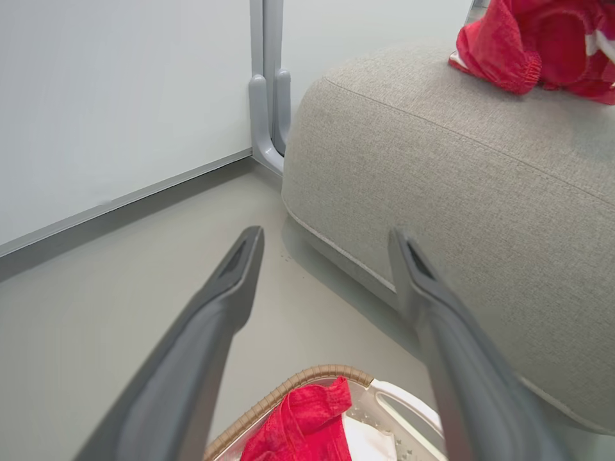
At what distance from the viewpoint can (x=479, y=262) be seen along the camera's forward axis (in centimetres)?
30.4

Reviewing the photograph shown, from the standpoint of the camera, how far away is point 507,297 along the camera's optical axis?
0.30 metres

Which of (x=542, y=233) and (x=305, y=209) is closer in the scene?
(x=542, y=233)

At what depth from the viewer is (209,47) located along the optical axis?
0.50 metres

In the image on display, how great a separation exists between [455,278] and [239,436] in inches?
9.88

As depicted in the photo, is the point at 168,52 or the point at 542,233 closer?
the point at 542,233

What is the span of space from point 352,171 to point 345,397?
9.18 inches

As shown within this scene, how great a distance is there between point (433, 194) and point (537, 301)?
13.7cm

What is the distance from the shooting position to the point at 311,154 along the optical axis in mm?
406

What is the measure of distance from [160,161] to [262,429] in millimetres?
461

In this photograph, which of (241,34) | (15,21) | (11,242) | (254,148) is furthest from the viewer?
(254,148)

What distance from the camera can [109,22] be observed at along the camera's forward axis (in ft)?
1.27

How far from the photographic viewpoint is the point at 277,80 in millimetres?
632

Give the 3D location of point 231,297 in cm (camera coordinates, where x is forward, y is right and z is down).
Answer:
(8.4, -2.0, 1.8)

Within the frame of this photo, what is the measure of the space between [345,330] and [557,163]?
0.34 meters

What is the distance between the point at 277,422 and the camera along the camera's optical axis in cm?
25.6

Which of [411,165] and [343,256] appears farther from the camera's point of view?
[343,256]

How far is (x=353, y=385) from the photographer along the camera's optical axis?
11.46 inches

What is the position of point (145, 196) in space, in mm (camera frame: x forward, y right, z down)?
(567, -289, -60)

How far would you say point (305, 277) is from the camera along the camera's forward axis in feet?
1.76

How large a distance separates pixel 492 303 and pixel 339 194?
0.20 metres

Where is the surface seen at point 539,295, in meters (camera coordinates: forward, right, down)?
(0.279, 0.212, 0.060)

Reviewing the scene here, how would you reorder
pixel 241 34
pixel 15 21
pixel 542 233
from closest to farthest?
pixel 542 233 → pixel 15 21 → pixel 241 34
